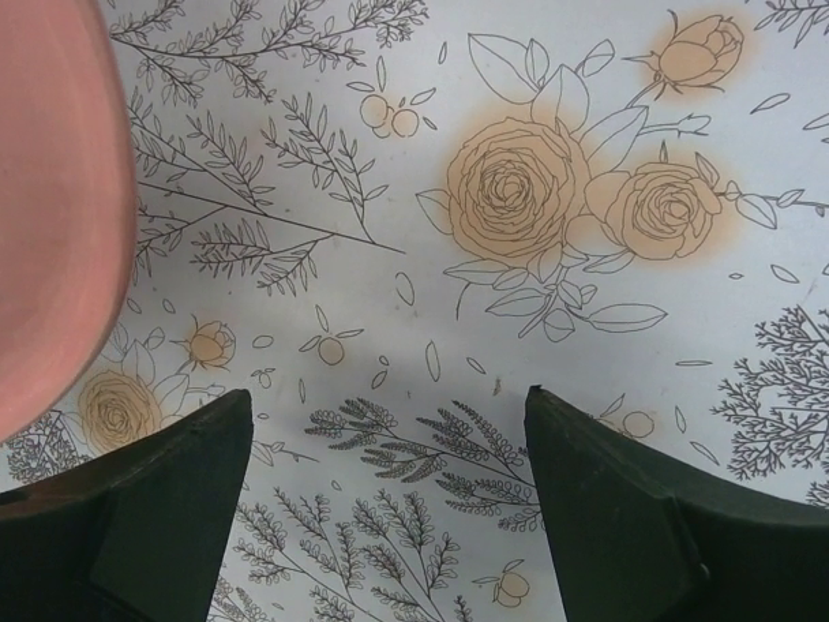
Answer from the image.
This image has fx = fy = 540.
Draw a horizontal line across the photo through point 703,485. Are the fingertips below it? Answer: no
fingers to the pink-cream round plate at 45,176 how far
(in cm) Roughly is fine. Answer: 10
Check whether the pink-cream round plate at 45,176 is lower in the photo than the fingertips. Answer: no
